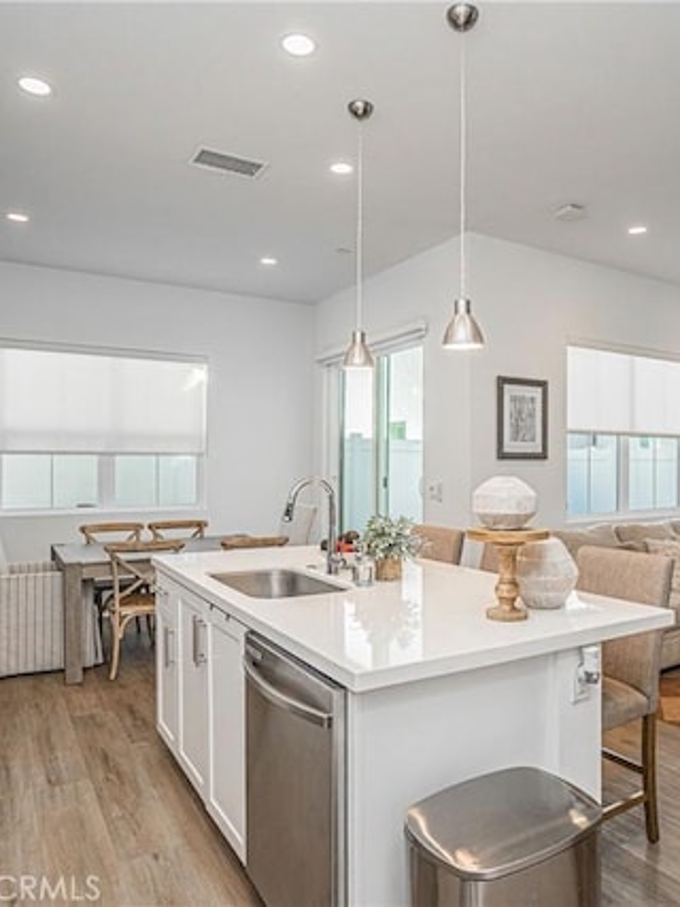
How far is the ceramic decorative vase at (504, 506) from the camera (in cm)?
190.5
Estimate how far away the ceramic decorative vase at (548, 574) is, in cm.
207.2
